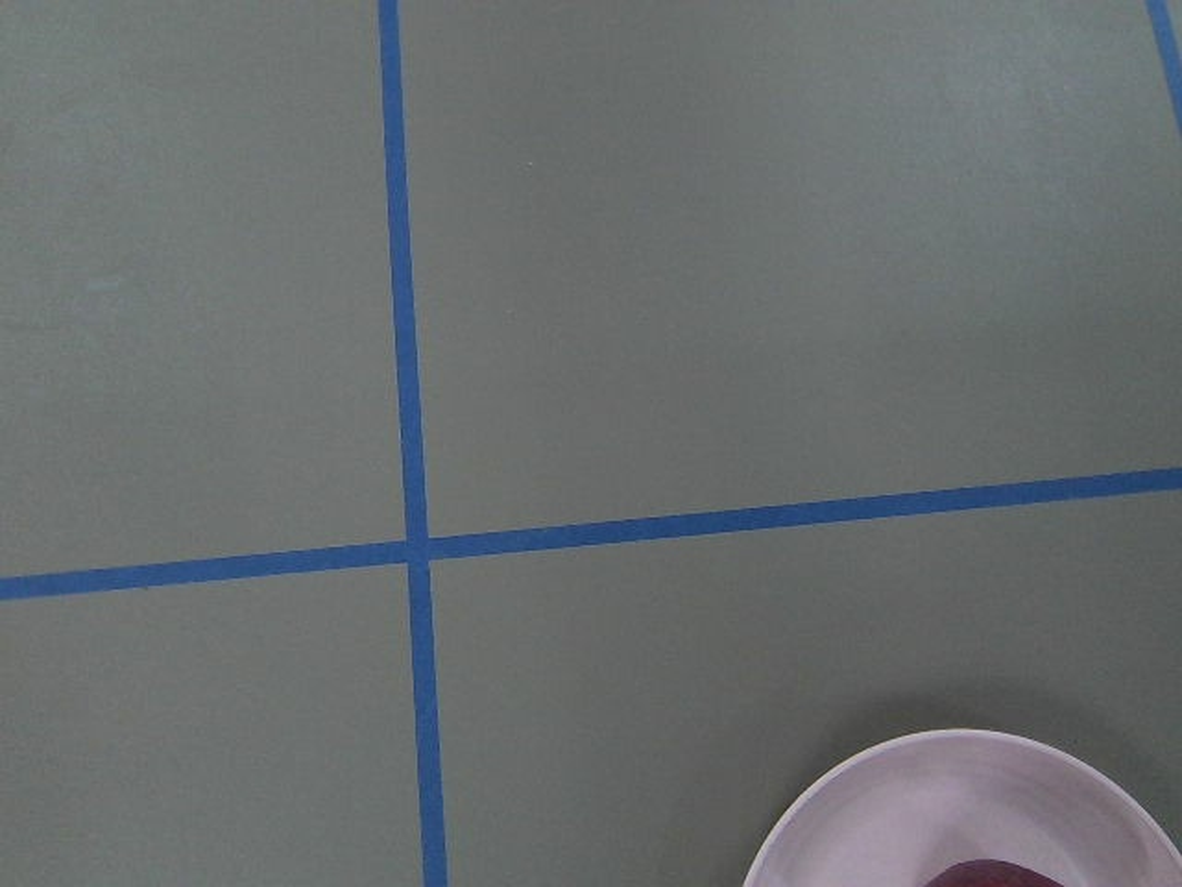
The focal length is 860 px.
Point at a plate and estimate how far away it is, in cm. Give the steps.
Location: (926, 802)
Opposite edges: (789, 808), (1142, 808)
Apparent size = 1142 - 789 = 353 px
Actual size: about 14.7 cm
Depth = focal length * actual size / apparent size = 860 * 14.7 / 353 = 35.8 cm
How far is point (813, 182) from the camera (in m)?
0.430
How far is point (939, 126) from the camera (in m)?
0.435
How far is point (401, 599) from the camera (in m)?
0.393
